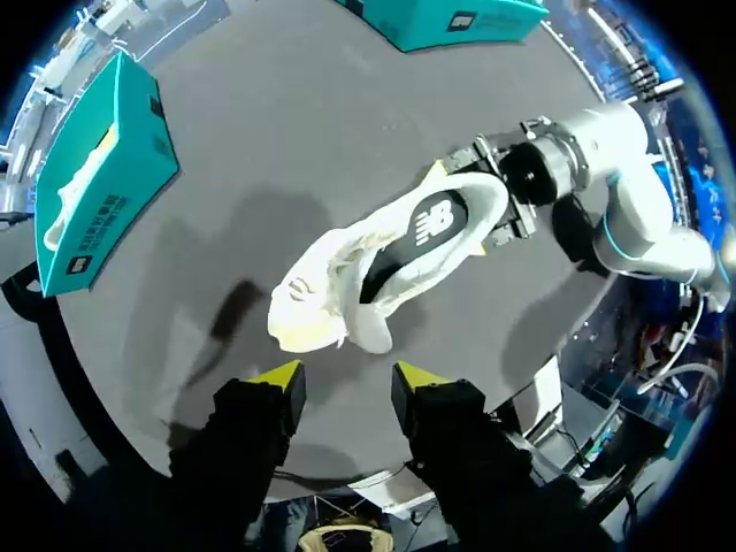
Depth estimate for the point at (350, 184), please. 29.1cm.
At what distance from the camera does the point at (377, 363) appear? 31.7cm.
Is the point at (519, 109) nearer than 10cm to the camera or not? Nope.
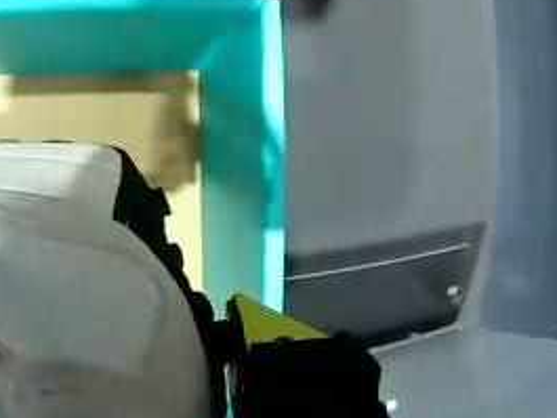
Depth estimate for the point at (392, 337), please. 40.0cm.
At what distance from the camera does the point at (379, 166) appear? 35.2cm.
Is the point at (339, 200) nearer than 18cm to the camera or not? Nope.
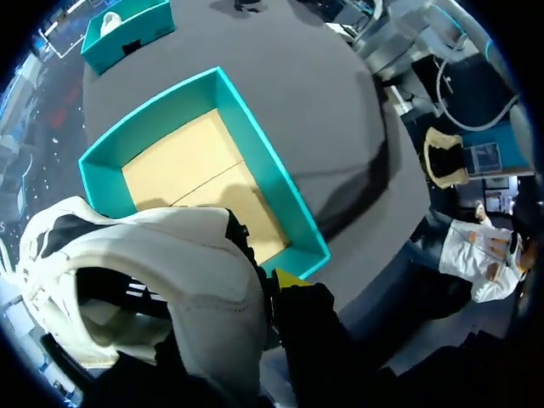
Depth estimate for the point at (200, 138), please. 35.2cm.
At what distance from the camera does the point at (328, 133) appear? 42.6cm.
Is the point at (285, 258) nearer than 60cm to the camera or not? Yep.
